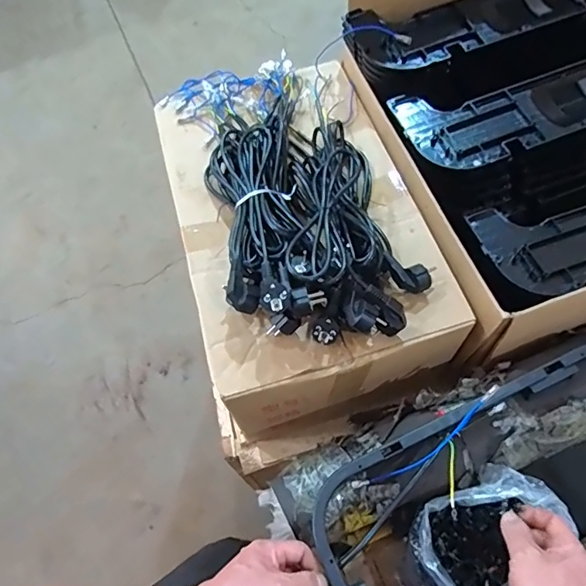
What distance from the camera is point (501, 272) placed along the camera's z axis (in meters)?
0.677

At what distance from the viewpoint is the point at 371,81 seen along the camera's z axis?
0.800 metres

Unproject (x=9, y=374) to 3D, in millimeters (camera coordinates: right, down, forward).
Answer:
(-987, 285, 1690)

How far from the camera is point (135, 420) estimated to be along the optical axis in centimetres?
157.5

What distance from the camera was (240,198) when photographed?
69.8 centimetres

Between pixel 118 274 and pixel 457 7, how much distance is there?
143.6 cm

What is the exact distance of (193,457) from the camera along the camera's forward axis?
1.475 m

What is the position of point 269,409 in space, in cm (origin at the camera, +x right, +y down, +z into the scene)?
(-3.3, 16.2, 67.3)

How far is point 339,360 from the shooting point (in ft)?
2.023

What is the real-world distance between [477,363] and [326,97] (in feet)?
1.645

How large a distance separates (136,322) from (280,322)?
4.099ft

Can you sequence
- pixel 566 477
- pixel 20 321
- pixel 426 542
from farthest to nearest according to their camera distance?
1. pixel 20 321
2. pixel 566 477
3. pixel 426 542

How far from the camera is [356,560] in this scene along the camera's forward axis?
767 mm

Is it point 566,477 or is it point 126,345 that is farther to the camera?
point 126,345

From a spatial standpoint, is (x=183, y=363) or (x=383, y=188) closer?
(x=383, y=188)

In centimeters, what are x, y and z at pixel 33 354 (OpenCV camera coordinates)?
(-91.0, 21.6, 170.3)

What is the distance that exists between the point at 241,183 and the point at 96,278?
4.249ft

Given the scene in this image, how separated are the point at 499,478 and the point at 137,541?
114.4cm

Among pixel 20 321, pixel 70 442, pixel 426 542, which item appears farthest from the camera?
pixel 20 321

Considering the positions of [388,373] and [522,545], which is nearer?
[522,545]

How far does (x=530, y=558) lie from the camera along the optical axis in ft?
1.633

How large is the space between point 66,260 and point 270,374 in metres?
1.493

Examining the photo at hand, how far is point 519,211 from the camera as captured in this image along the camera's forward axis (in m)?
0.744
